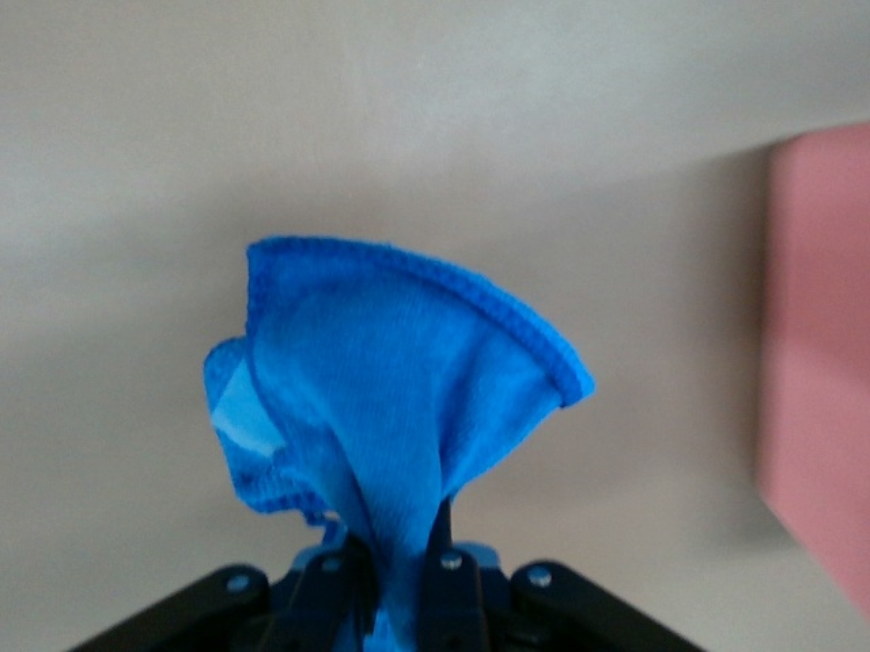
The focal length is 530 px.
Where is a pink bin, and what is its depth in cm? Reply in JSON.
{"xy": [816, 379], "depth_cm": 24.3}
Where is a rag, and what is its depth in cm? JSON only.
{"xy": [394, 409], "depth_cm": 13.4}
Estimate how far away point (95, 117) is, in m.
0.223
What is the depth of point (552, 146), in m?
0.239
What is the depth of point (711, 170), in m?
0.246
